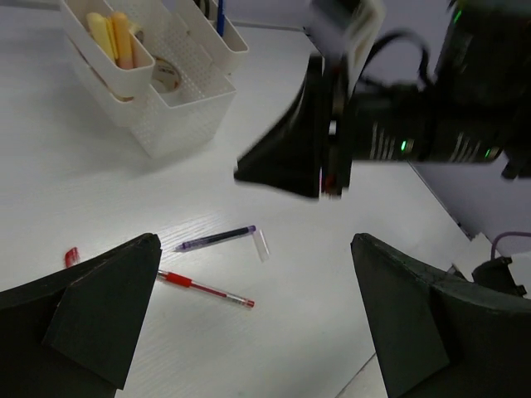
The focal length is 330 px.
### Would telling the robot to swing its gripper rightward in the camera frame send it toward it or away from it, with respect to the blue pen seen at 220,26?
away from it

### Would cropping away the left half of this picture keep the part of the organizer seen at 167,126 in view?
no

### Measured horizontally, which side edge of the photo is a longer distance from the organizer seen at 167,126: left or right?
right

